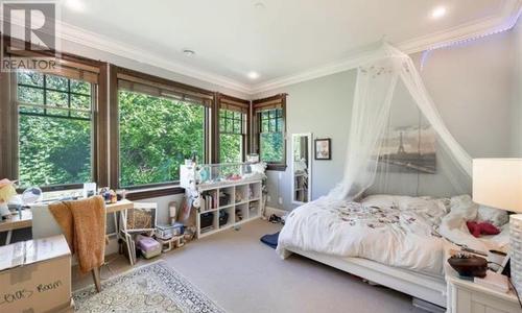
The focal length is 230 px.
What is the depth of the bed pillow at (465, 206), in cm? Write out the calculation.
Edge pixels: (449, 207), (478, 207)
Actual size ~ 30.2 cm
Size in the image = 478 - 449 = 29 px
Depth = focal length * actual size / size in the image = 230 * 30.2 / 29 = 239.5 cm
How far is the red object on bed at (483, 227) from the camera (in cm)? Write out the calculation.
Edge pixels: (467, 228), (500, 230)
Actual size ~ 30.2 cm
Size in the image = sqrt((500 - 467)**2 + (230 - 228)**2) = 33 px
Depth = focal length * actual size / size in the image = 230 * 30.2 / 33 = 210.5 cm
